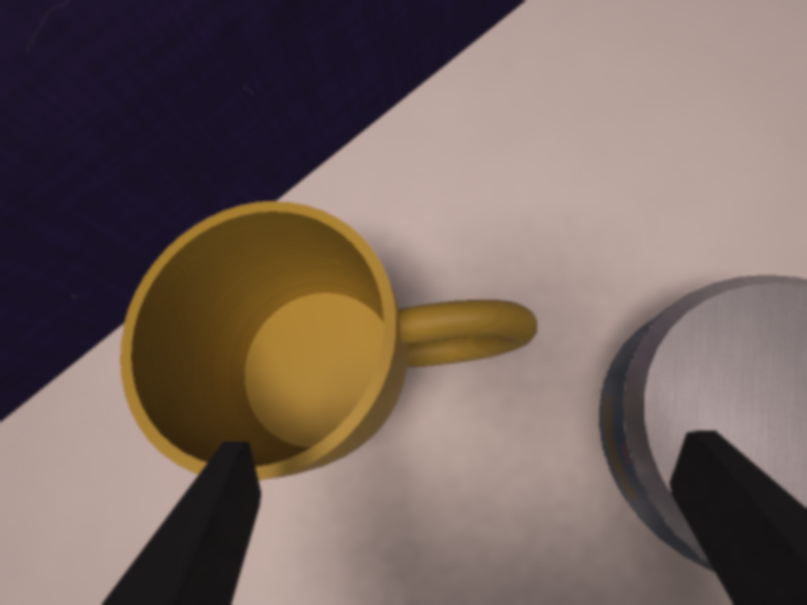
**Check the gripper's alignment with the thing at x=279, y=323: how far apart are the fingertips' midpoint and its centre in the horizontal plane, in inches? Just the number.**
2.4

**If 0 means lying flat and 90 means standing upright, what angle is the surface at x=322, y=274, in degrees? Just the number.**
81

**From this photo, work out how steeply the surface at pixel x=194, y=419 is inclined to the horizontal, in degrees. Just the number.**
87

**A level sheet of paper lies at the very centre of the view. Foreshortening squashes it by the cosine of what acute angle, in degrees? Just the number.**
19

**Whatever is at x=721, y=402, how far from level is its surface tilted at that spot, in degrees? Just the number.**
0

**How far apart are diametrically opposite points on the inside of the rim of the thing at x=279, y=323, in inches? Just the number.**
2.6

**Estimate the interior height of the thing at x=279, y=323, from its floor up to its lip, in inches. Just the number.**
2.2

